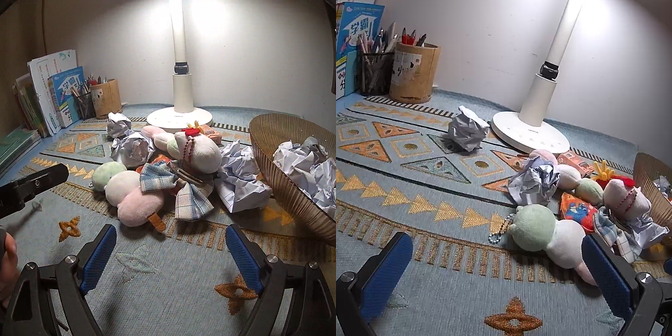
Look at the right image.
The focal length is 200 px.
Say how much deeper the white desk lamp seen at 531,132 sits than pixel 480,271. Reply in plain English. Answer: It's 22.4 cm farther away.
Guess how far pixel 521,156 is from the lens. Reply in plain English. Answer: Depth: 32.2 cm.
What distance separates the white desk lamp seen at 531,132 from the plush toys seen at 534,227? Reply in plain English. Answer: 23.8 cm or so.
How far does the ribbed brown bowl seen at 663,219 lie from the point of view of this shot? Reply in plain English. Answer: The camera is 21.0 cm from the ribbed brown bowl seen at 663,219.
Let me know whether the plush toys seen at 534,227 is farther from the camera than 8 cm. Answer: yep
Give me the depth of pixel 373,86. Reply in plain English. Answer: 35.1 cm or so.
farther from camera: pixel 339,67 or pixel 391,19? Reply in plain English. Answer: It's pixel 391,19.
